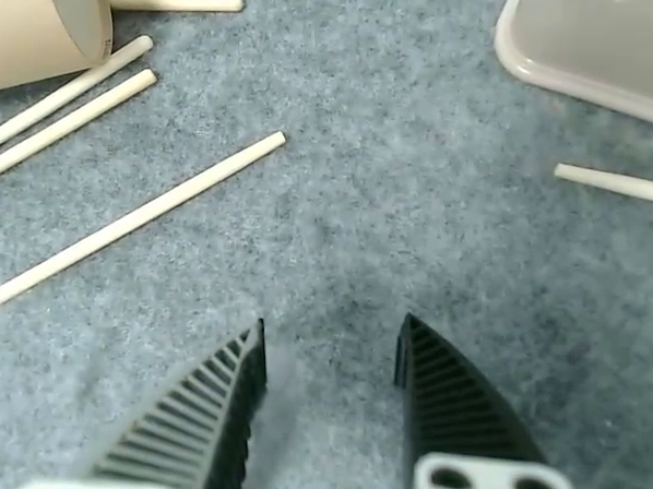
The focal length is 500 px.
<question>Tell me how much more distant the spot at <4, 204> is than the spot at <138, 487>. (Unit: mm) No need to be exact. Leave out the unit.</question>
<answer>93</answer>
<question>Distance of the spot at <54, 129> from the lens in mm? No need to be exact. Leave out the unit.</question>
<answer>165</answer>
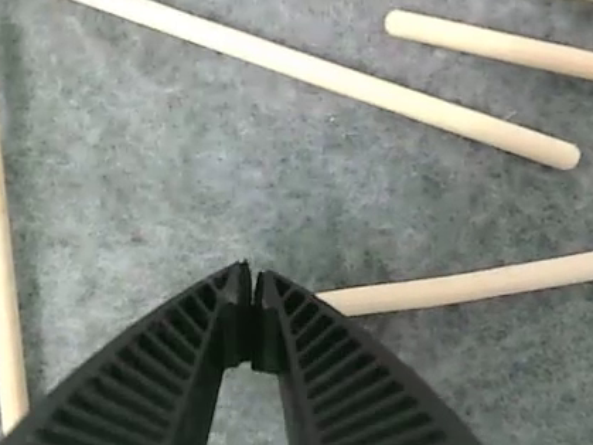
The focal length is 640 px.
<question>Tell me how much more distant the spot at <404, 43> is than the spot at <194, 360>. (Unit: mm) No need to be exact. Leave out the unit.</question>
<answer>33</answer>
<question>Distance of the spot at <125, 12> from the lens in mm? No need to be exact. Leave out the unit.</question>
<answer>142</answer>
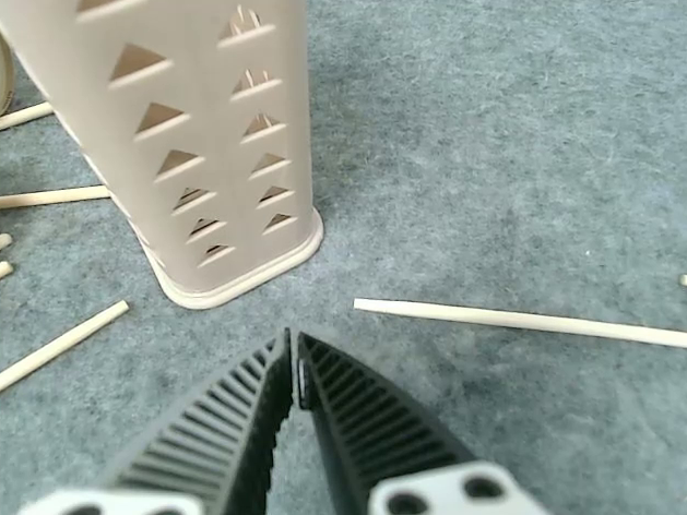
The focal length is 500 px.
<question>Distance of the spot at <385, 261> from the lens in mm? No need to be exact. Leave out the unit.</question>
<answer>196</answer>
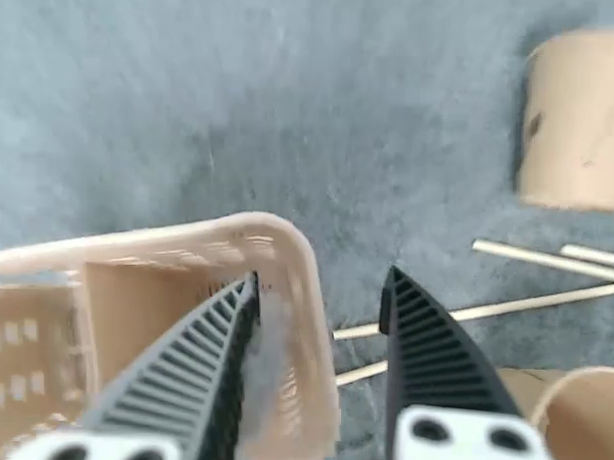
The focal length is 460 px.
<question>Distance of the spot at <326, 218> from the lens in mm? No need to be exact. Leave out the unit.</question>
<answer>268</answer>
